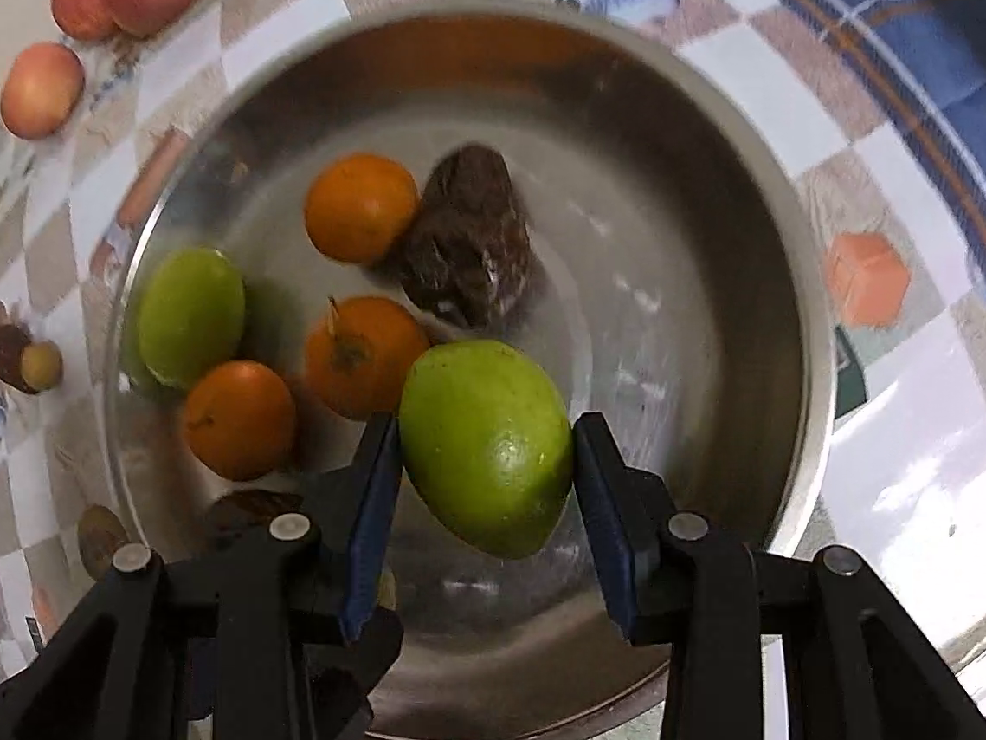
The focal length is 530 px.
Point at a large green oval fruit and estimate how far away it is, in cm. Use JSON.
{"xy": [485, 445], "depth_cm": 10.1}
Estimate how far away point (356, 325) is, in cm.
13.9
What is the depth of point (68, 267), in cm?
23.4
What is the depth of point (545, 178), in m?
0.165
